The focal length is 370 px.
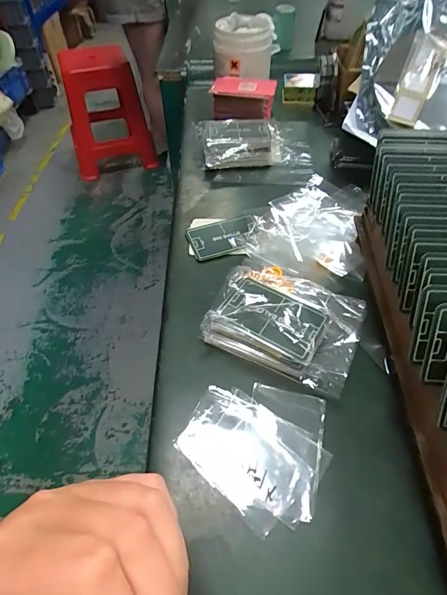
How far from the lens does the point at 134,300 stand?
1.340 metres

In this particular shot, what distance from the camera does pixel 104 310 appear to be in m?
1.312

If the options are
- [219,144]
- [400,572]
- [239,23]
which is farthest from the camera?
[239,23]

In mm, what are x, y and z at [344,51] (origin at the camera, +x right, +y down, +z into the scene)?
(211, -430, 638)

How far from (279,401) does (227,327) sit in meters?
0.072

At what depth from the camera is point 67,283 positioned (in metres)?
1.393

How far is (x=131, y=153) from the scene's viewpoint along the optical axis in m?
1.892

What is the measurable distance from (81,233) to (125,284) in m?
0.377

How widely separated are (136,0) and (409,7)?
1.296 metres

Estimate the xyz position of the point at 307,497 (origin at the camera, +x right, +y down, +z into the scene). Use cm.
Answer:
(5.6, 13.5, 24.6)

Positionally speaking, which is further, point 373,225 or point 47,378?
point 47,378

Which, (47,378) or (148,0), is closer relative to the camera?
(47,378)

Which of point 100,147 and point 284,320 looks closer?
point 284,320

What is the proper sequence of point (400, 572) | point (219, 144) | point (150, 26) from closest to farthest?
point (400, 572) < point (219, 144) < point (150, 26)

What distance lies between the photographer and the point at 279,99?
0.652m

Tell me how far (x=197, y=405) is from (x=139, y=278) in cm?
118.3

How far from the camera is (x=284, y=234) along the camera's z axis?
41.2 cm

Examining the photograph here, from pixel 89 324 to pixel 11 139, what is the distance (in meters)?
1.441

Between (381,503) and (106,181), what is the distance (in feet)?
6.319

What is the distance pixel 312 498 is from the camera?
0.245m

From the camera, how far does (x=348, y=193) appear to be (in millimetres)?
454

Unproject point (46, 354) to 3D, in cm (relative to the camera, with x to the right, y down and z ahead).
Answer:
(-57.2, 18.5, 118.0)

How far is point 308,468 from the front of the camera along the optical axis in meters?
0.258
